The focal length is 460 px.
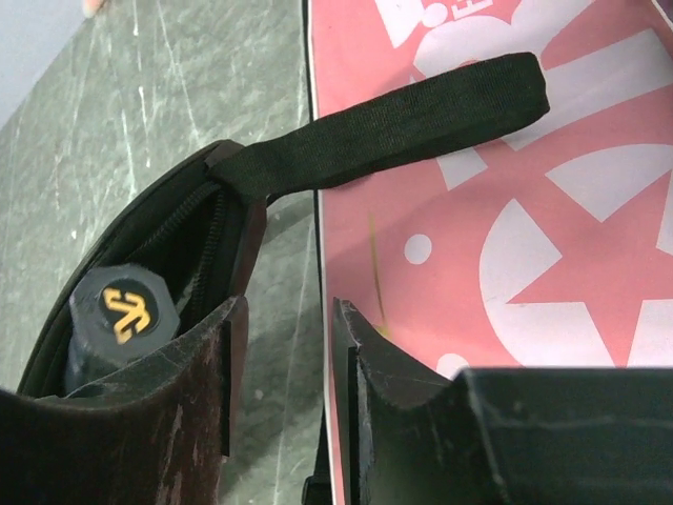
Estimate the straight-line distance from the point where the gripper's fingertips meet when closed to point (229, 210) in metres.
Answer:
0.041

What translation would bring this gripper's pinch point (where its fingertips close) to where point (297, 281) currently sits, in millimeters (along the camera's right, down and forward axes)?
(-13, 2, 168)

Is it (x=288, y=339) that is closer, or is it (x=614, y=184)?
(x=614, y=184)

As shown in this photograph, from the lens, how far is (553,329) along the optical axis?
0.191m

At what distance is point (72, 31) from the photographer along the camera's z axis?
57.8 centimetres

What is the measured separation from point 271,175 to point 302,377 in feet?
0.614

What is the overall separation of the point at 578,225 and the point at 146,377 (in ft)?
0.565

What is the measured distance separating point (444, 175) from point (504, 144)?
0.031 metres

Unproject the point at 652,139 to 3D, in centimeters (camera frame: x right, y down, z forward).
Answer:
(11.9, -4.3, 17.8)

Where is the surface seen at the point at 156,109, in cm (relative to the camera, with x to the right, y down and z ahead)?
(-18.0, -14.2, 44.3)

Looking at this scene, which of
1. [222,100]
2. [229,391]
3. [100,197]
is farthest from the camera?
[100,197]

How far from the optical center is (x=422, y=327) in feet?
0.751

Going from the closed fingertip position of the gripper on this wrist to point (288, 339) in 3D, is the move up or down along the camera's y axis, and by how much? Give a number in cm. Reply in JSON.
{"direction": "down", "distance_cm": 4.3}

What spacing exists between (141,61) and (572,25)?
0.419m

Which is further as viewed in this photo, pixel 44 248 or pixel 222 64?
pixel 44 248

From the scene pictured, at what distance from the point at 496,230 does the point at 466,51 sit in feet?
0.293

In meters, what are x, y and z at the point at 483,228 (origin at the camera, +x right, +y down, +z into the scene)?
(0.067, -0.011, 0.213)

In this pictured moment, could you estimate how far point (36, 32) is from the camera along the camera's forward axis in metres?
0.573

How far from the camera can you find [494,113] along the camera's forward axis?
172 mm

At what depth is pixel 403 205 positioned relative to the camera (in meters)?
0.243

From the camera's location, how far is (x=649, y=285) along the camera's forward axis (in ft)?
0.566

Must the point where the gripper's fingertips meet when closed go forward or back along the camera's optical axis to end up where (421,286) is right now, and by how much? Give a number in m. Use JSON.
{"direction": "forward", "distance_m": 0.083}

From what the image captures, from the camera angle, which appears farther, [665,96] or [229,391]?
[665,96]

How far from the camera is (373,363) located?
0.088 m

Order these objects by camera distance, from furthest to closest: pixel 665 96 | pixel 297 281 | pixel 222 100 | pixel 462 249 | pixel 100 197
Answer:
pixel 100 197 → pixel 222 100 → pixel 297 281 → pixel 462 249 → pixel 665 96

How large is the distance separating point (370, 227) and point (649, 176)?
0.417 feet

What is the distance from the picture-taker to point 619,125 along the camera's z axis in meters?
0.183
